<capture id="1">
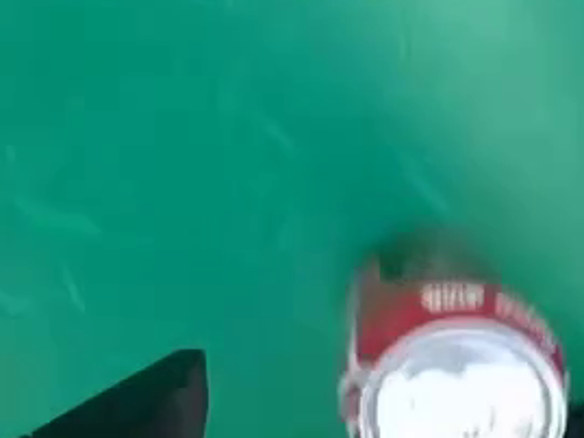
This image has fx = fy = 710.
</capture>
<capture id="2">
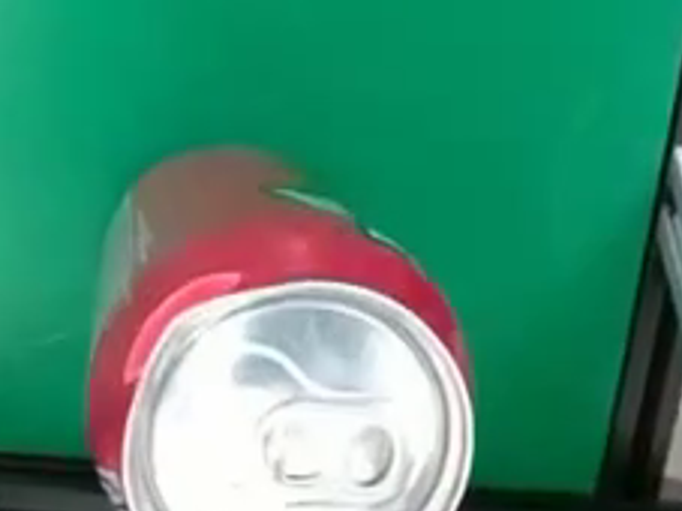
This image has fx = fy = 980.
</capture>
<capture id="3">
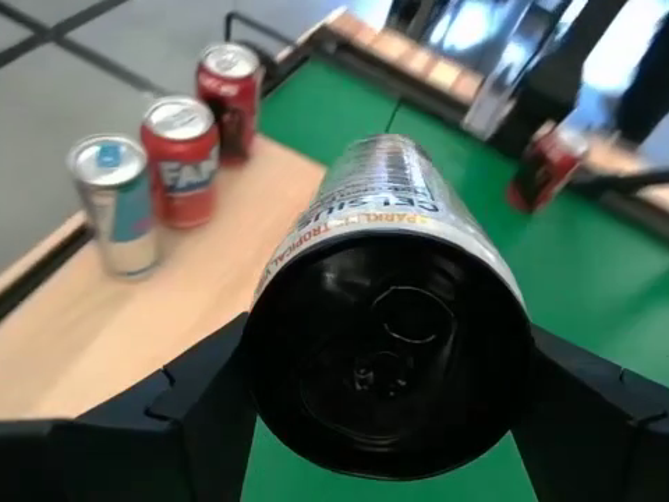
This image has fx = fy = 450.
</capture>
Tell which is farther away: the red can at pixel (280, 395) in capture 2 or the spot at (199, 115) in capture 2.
spot at (199, 115) in capture 2

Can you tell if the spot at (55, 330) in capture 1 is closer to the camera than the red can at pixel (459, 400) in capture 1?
No.

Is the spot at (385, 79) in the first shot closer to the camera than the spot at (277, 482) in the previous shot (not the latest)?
No.

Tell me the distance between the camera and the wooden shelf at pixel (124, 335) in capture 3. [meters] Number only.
0.386

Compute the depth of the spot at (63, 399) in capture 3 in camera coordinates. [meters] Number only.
0.344

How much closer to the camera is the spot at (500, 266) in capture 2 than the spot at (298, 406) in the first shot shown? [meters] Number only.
0.043

